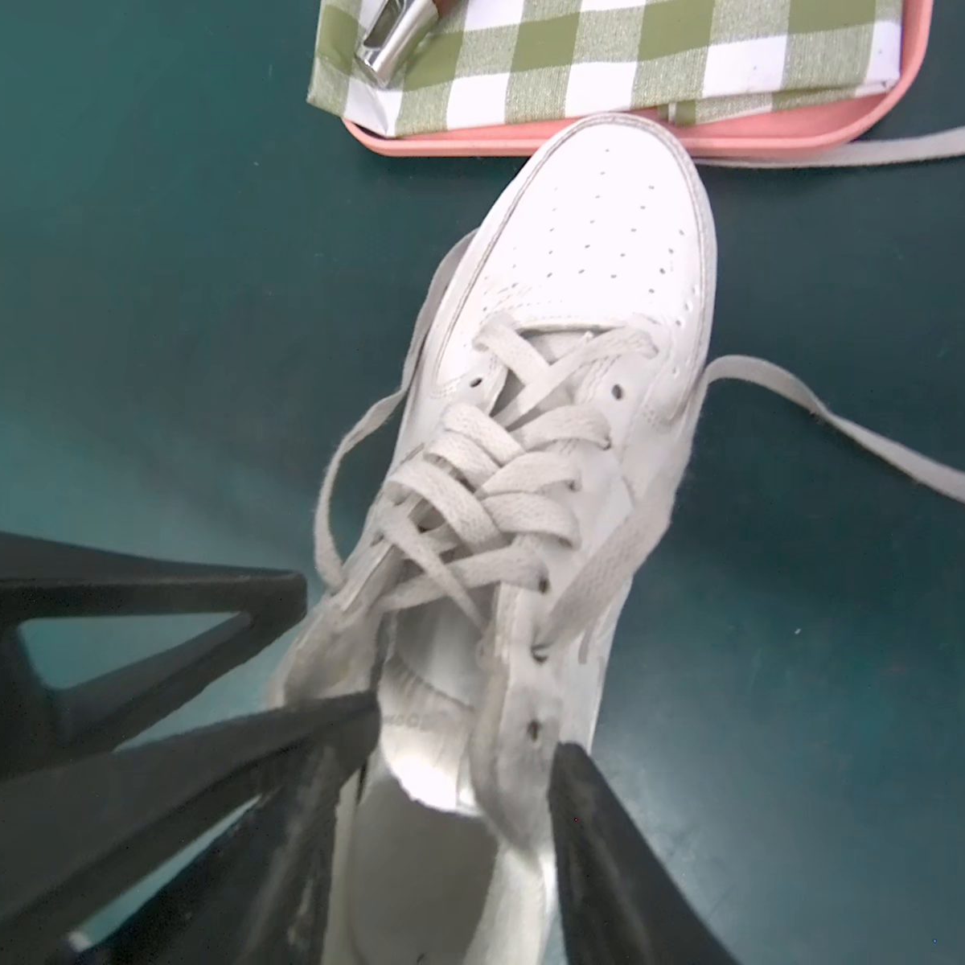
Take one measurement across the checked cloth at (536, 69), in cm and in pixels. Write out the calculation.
Actual size ≈ 21.5 cm
Edges: (313, 69), (898, 69)
Apparent size = 898 - 313 = 585 px
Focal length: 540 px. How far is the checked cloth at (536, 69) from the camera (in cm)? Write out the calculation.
Depth = focal length * actual size / apparent size = 540 * 21.5 / 585 = 19.8 cm
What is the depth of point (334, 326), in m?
0.25
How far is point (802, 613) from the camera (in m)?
0.18
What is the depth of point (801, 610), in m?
0.18
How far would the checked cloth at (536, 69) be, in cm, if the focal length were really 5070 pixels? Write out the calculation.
Depth = focal length * actual size / apparent size = 5070 * 21.5 / 585 = 186.3 cm
